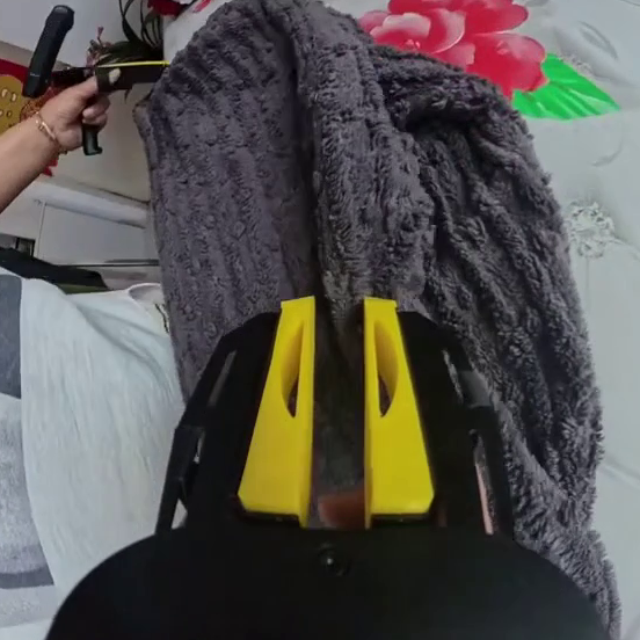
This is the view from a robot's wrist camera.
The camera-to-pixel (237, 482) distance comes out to 6.4 centimetres.
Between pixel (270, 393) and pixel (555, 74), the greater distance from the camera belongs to pixel (555, 74).
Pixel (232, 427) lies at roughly 7.5 centimetres from the camera.
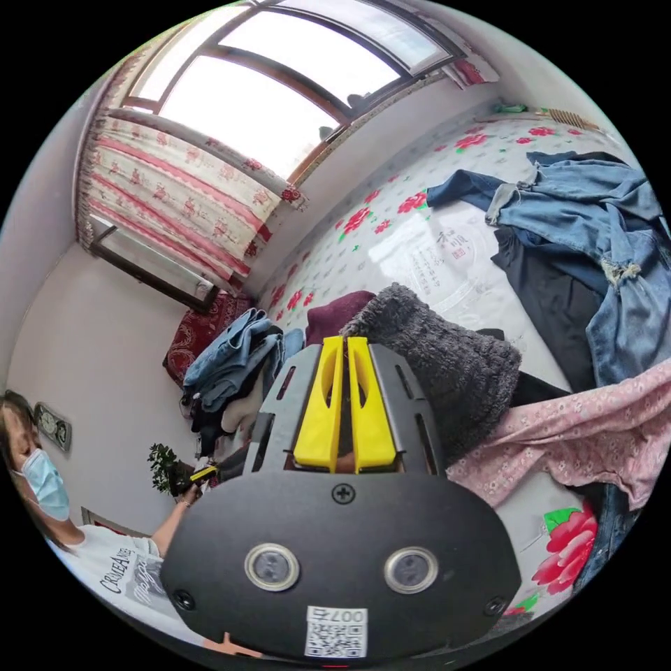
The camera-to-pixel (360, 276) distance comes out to 62.7 centimetres.
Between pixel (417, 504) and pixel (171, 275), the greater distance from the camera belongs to pixel (171, 275).
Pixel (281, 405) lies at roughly 7.7 centimetres from the camera.
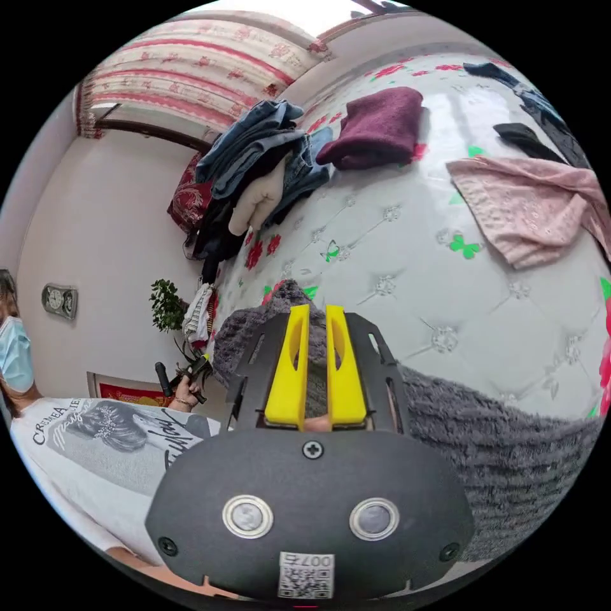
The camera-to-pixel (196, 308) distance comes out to 95.6 centimetres.
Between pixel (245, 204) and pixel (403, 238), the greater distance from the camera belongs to pixel (245, 204).
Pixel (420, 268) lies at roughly 21.3 centimetres from the camera.
